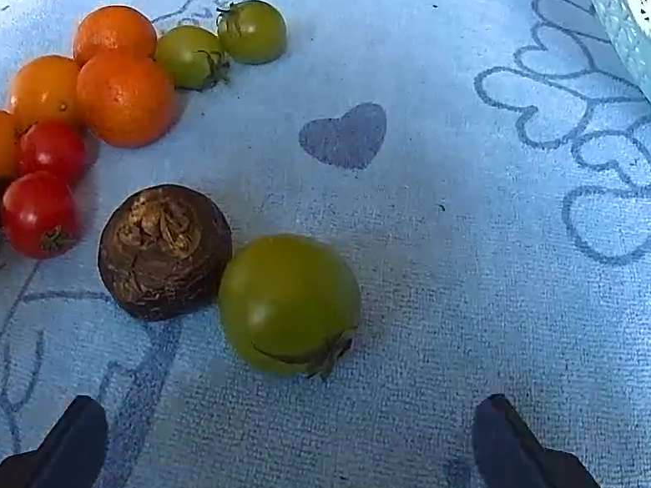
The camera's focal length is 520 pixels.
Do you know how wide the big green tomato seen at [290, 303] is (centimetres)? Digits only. 3.4
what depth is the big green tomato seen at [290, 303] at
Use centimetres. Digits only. 11.5
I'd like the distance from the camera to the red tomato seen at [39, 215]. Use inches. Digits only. 5.8
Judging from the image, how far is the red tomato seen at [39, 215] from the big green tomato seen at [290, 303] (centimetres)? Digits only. 8.7
